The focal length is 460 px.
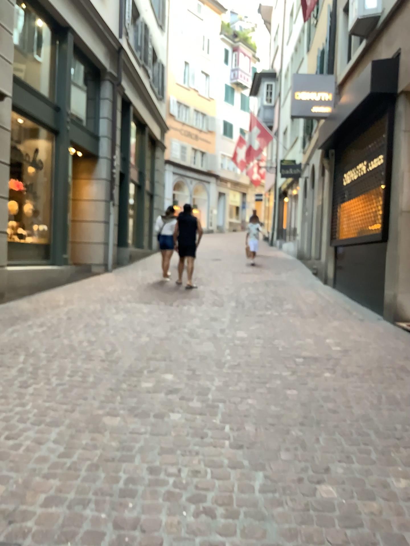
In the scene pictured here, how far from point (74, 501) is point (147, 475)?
1.20 ft

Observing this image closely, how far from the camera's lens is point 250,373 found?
385 cm

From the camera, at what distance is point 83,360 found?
4062 mm

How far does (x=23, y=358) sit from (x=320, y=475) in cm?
280

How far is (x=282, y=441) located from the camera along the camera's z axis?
8.74ft

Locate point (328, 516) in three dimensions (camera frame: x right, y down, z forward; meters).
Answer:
(0.54, 1.09, 2.01)

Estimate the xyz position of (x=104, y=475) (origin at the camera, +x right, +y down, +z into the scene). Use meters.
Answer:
(-0.49, 1.03, 2.27)

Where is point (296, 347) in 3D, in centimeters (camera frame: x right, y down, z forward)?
(92, 81, 459)

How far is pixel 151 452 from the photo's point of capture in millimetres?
2508

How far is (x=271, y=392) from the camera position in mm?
3426

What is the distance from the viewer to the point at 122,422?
113 inches

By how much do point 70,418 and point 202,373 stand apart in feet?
4.07

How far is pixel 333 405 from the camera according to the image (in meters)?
3.20

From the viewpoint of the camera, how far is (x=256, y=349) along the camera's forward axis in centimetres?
451

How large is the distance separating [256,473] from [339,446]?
592 mm

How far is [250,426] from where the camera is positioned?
285cm
